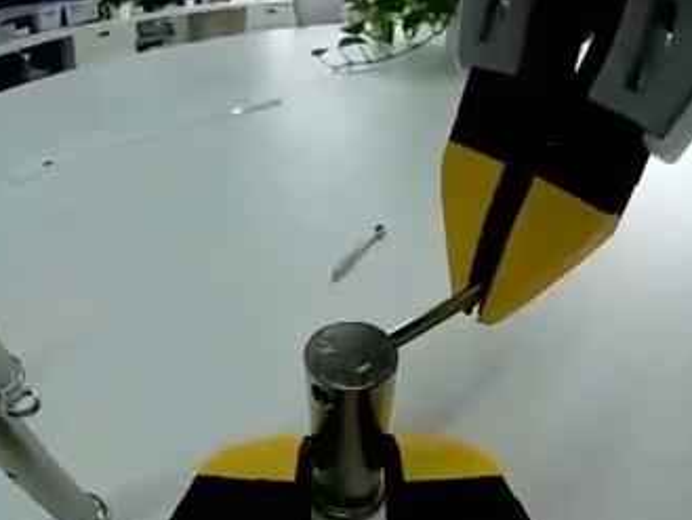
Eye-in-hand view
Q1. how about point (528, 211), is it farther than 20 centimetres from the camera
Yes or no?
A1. No

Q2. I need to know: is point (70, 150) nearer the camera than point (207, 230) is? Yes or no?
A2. No

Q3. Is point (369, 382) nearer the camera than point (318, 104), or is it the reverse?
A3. Point (369, 382)

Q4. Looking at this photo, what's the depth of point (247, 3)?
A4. 282.9 centimetres

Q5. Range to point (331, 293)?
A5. 20.5 centimetres

